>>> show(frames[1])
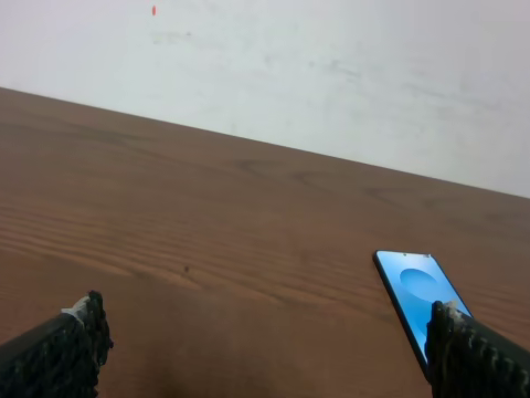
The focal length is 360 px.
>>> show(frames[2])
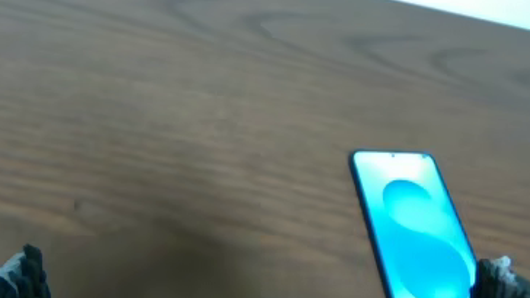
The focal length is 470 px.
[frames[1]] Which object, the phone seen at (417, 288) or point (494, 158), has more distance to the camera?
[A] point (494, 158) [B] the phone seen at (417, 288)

A

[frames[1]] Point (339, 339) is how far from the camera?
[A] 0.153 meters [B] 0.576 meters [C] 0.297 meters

C

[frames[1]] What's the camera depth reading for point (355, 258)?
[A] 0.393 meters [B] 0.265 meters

A

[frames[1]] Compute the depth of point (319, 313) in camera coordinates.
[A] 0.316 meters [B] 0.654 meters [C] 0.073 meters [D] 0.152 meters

A

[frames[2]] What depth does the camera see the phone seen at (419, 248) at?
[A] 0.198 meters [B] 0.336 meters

B

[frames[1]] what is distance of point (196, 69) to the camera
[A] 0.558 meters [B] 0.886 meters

A

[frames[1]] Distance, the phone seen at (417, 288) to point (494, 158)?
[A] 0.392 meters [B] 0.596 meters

A

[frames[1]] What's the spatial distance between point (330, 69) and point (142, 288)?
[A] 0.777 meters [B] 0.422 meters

B

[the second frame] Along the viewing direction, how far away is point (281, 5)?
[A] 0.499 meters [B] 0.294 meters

A

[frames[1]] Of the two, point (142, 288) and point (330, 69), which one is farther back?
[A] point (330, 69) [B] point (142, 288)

A

